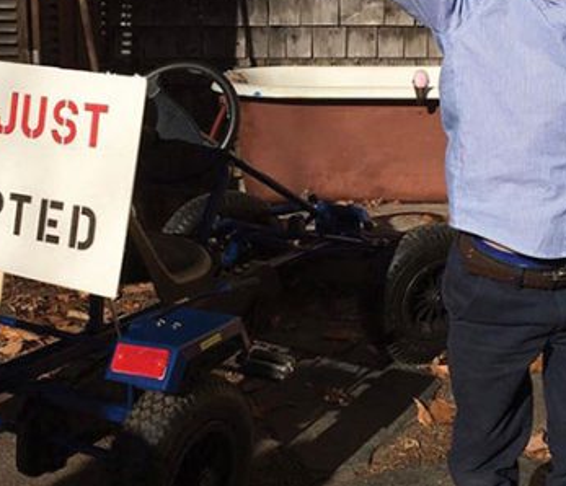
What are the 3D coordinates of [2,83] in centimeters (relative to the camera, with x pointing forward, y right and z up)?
(360, -83, 47)

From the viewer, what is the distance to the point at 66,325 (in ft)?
19.0

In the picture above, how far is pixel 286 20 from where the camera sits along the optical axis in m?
8.36

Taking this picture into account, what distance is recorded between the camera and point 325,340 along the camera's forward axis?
226 inches

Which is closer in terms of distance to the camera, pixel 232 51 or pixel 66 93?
pixel 66 93

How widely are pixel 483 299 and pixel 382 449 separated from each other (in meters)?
1.62

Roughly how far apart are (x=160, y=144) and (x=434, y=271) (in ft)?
5.28

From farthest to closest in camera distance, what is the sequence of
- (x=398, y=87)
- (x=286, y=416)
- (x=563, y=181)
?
(x=398, y=87)
(x=286, y=416)
(x=563, y=181)

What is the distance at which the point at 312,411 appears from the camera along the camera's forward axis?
4.84 meters

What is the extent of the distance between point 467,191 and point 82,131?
3.73 ft

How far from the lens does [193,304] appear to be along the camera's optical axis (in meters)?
4.36

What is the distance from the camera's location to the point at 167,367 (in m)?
3.34

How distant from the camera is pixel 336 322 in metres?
6.01

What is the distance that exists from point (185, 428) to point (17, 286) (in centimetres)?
309

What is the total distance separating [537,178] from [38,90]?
1489mm

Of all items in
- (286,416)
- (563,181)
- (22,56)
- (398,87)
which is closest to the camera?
(563,181)

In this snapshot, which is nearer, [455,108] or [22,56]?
[455,108]

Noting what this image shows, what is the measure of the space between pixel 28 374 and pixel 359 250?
2174mm

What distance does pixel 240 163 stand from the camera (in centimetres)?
499

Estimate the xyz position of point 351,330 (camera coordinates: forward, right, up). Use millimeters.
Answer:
(5889, 330, -421)

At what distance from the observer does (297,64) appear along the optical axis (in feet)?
27.6

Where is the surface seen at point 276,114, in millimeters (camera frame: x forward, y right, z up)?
(7245, -39, 760)

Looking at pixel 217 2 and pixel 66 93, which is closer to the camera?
pixel 66 93
